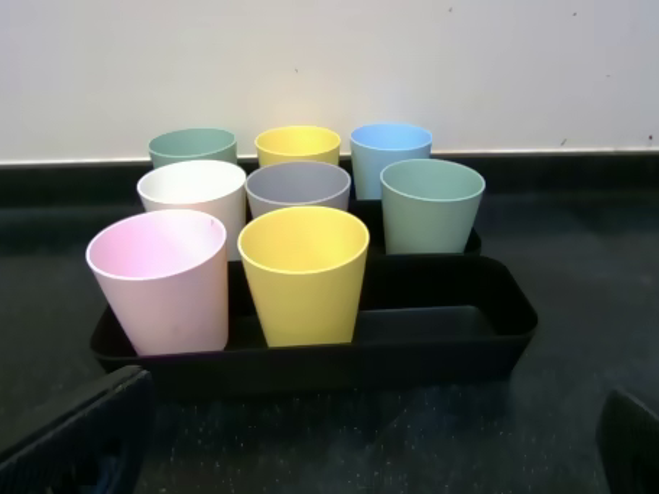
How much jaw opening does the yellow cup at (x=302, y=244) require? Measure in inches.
2.4 inches.
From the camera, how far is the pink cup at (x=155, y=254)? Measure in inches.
11.4 inches.
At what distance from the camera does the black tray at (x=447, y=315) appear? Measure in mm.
347 millimeters.
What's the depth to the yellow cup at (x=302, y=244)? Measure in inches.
11.7 inches.
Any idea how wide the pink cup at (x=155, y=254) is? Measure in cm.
6.5 centimeters.
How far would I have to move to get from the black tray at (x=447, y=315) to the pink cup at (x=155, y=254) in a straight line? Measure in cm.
20.5 centimeters.
